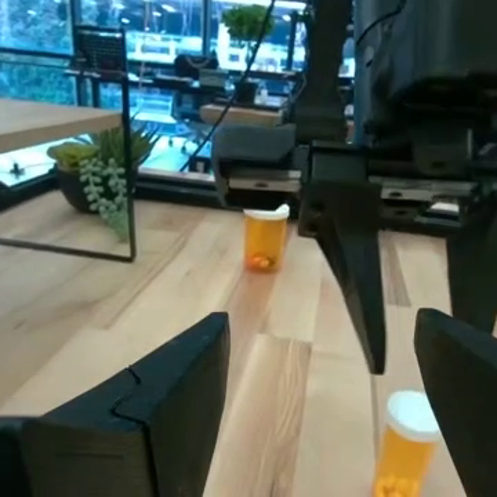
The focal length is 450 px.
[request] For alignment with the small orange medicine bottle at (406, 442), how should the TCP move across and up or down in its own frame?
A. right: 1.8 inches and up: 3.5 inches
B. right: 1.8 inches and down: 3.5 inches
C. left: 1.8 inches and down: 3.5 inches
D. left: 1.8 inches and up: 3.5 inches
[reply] B
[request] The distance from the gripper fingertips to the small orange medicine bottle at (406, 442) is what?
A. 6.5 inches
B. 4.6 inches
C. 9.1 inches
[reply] B
